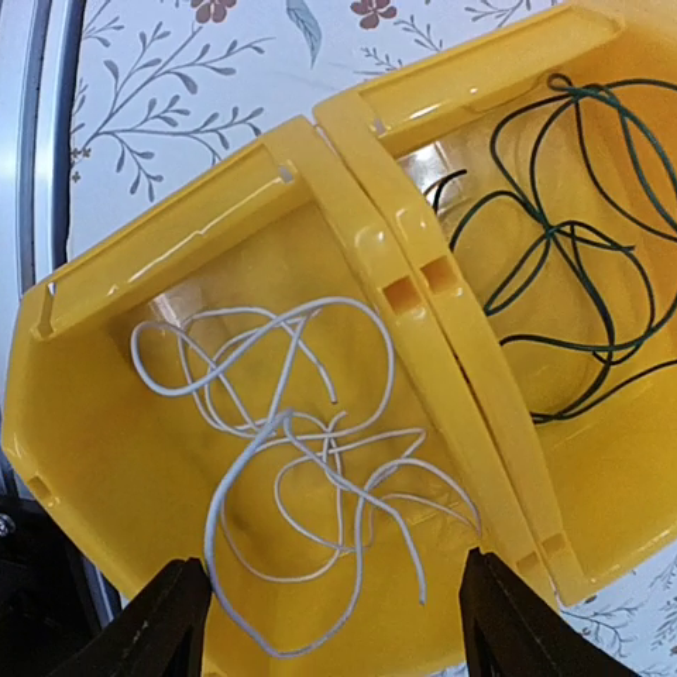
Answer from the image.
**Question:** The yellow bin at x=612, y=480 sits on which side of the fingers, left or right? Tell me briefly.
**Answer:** The answer is right.

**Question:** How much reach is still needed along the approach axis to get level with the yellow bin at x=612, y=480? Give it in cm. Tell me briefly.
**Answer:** 5.5 centimeters ahead.

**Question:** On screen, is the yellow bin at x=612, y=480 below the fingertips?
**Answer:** No.

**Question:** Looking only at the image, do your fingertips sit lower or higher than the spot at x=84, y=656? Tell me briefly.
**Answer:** The fingertips are higher in the image.

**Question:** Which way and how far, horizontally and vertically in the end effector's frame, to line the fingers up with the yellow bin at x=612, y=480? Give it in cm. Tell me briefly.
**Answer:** Shift 10.9 centimeters right and 3.0 centimeters down.

